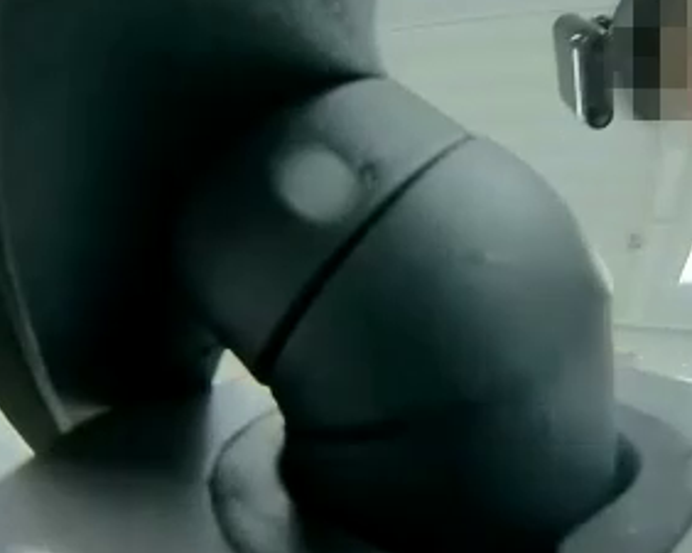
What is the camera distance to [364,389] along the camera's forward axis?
6.6 cm

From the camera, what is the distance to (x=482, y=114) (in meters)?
1.848

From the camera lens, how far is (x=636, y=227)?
1860 millimetres

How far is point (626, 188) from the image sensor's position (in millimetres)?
1688

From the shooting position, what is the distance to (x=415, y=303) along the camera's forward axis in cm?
5.9

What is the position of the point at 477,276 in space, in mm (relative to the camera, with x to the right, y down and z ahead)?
(20, 1, 57)

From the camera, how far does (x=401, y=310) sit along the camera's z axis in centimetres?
6.0

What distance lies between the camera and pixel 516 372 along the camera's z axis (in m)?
0.060

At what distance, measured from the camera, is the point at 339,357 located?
6.6cm

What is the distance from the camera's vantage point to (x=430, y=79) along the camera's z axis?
72.32 inches
